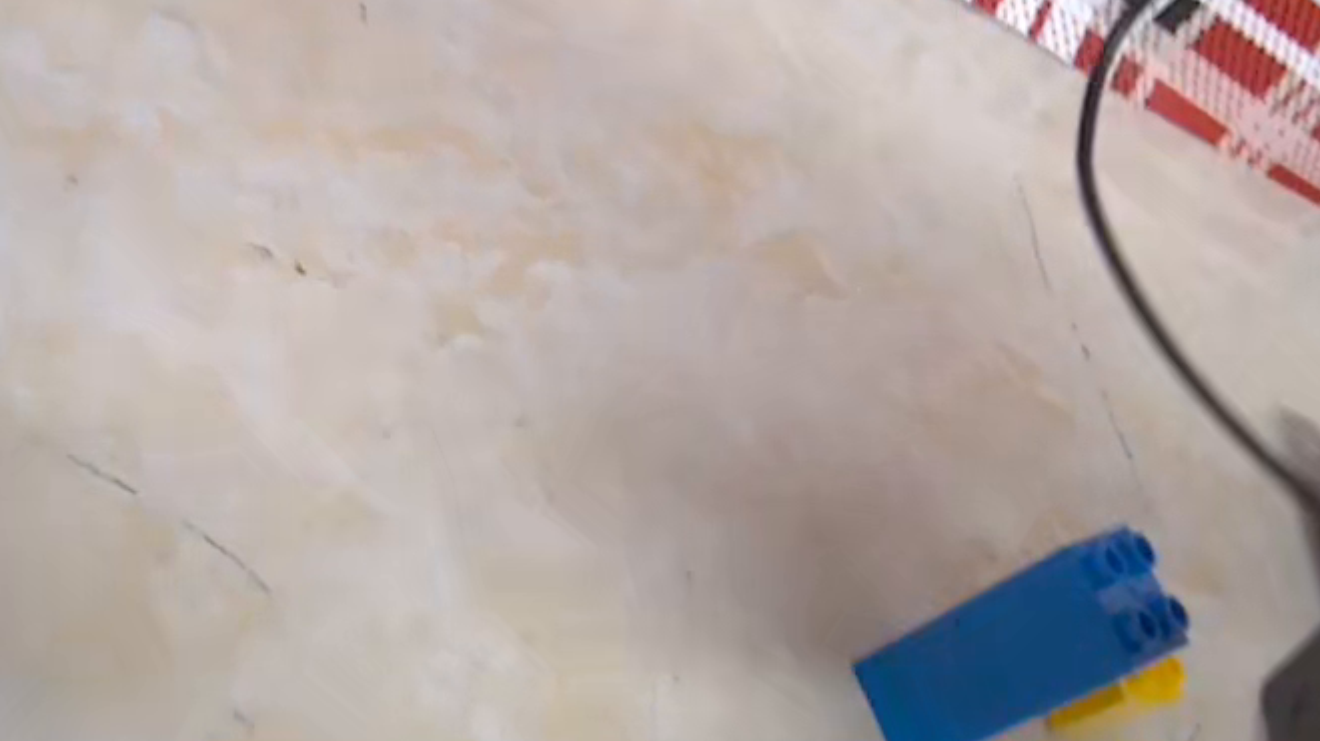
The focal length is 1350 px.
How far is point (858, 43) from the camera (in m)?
0.56
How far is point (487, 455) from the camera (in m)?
0.34
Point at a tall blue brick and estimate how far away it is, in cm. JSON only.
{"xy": [1072, 623], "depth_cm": 33.0}
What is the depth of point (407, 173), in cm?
36.8
